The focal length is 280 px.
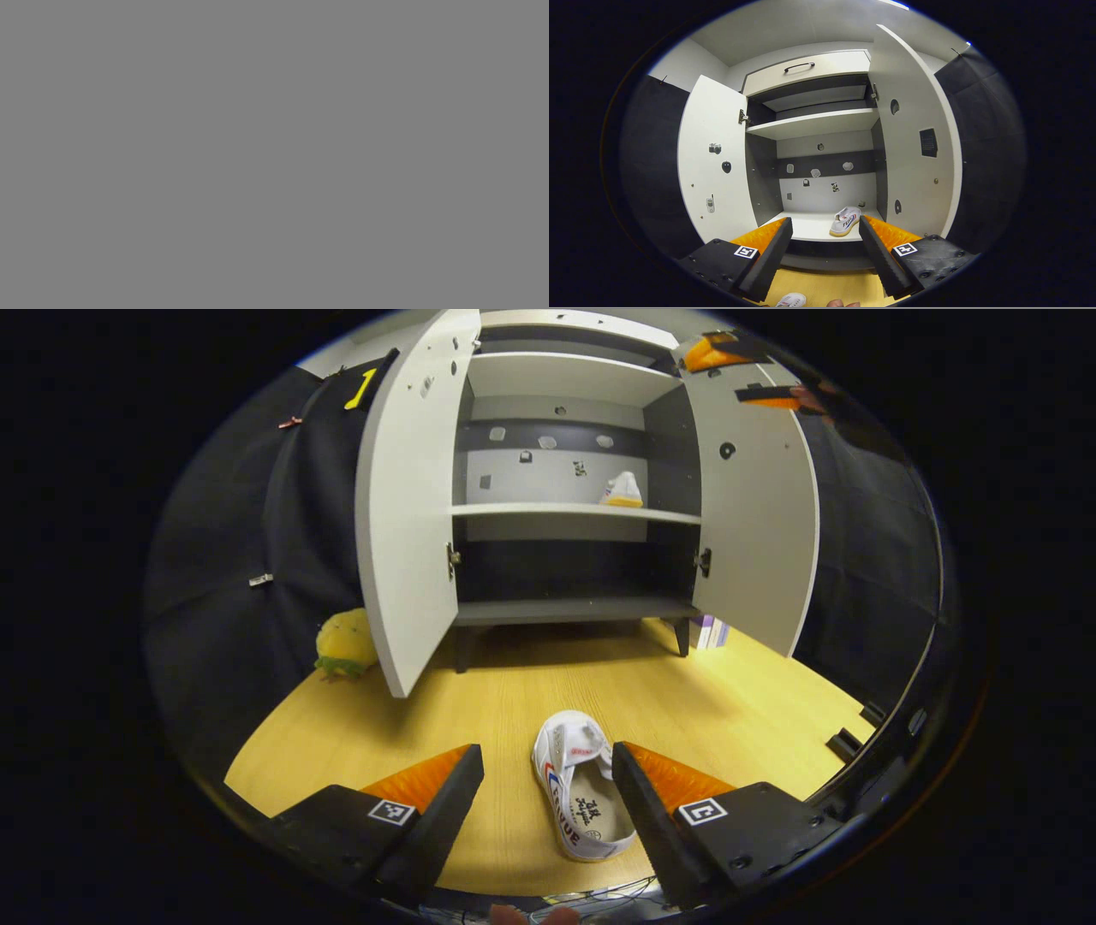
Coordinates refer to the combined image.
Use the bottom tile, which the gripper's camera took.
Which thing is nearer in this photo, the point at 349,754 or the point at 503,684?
the point at 349,754

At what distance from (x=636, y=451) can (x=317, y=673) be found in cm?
100.5

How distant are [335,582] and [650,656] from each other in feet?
3.20

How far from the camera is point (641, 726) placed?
35.0 cm

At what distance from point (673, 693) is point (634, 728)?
0.12m

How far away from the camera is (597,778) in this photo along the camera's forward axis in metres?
0.26

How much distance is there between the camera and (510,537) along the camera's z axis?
2.132 feet

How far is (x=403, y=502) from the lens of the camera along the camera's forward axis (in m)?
0.21

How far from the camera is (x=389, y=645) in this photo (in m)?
0.20

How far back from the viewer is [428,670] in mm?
480

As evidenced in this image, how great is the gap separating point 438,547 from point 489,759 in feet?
1.06

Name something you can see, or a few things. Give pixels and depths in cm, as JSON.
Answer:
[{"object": "floor", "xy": [531, 694], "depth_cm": 43.1}]

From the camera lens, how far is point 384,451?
0.15 m

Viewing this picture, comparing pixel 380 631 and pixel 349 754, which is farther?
pixel 349 754

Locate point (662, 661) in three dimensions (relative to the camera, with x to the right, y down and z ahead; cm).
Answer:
(23.3, 9.4, 52.0)

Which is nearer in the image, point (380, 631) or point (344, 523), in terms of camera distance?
point (380, 631)

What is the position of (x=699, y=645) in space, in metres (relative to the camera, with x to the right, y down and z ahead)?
(0.351, 0.067, 0.569)

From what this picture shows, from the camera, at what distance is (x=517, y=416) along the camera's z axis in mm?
529
